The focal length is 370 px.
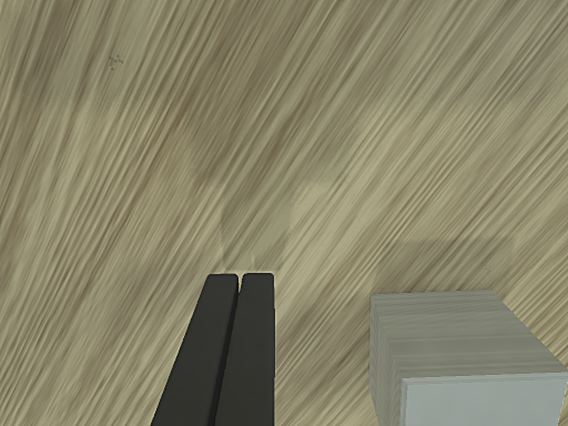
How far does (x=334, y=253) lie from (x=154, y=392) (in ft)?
0.259

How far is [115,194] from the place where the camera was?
0.339 ft

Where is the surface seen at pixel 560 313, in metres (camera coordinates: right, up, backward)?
(0.085, -0.031, -0.114)

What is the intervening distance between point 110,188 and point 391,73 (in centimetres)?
8.0

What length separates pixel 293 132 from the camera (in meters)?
0.097

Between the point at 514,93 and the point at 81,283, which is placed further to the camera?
the point at 81,283

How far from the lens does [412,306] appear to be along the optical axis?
104 mm

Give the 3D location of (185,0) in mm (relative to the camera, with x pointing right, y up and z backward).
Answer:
(-23, 50, -87)

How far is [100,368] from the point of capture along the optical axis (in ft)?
0.405

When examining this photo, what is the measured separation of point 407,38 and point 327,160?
0.035m

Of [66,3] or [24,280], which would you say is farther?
[24,280]

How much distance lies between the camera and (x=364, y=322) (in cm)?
11.6

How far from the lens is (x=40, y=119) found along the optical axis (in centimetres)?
9.7

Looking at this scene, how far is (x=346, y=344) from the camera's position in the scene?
119 millimetres

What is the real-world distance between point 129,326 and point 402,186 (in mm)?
94

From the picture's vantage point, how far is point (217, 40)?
0.090 metres
